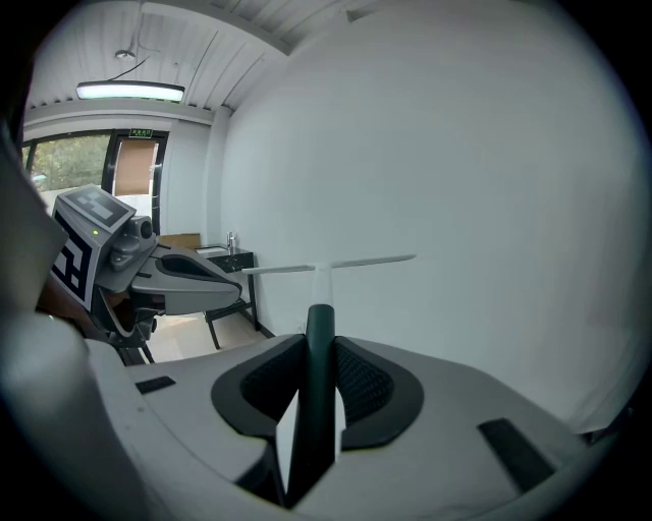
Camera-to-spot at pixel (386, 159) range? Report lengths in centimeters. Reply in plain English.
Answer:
Looking through the camera, the spot at pixel (386, 159) is about 57.6 cm away.
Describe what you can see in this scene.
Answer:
You are looking into a room with a large plain pale wall, a white ceiling with a lit rectangular lamp, and a window and door at the far left. A dark upright rod with a thin, pale crosspiece at its top stands in the foreground. To the left is a grey device marked with black-and-white square patterns, with a dark table behind it.
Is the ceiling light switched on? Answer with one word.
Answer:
Yes
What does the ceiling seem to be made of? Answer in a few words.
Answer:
Corrugated metal panels, painted white
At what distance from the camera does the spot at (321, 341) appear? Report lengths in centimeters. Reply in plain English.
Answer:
The spot at (321, 341) sits 10.0 cm from the camera.
